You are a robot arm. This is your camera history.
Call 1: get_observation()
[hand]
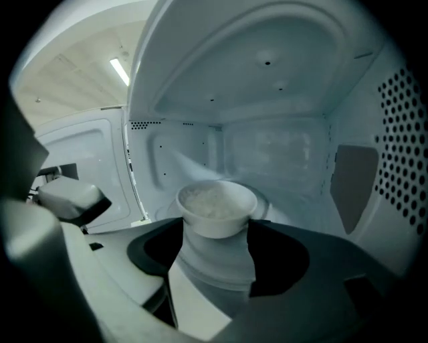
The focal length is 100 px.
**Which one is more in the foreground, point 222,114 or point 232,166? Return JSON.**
{"result": "point 222,114"}

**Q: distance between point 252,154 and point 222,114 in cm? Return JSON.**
{"result_cm": 13.5}

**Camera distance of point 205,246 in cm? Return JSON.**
{"result_cm": 10.4}

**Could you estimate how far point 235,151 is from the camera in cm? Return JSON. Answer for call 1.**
{"result_cm": 30.9}

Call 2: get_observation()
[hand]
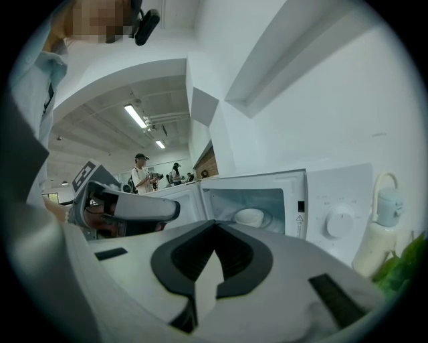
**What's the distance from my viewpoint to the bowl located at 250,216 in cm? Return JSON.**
{"result_cm": 32.4}

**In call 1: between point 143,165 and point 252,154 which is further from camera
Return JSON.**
{"result": "point 252,154"}

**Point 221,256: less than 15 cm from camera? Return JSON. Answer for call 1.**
{"result": true}

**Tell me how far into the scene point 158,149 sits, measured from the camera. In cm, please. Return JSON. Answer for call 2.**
{"result_cm": 405.9}

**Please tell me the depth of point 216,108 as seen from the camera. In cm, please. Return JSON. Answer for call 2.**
{"result_cm": 63.9}

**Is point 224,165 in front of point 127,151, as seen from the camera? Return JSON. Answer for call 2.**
{"result": true}

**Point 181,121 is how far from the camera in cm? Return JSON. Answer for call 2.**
{"result_cm": 314.5}

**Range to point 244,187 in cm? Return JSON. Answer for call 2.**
{"result_cm": 22.8}

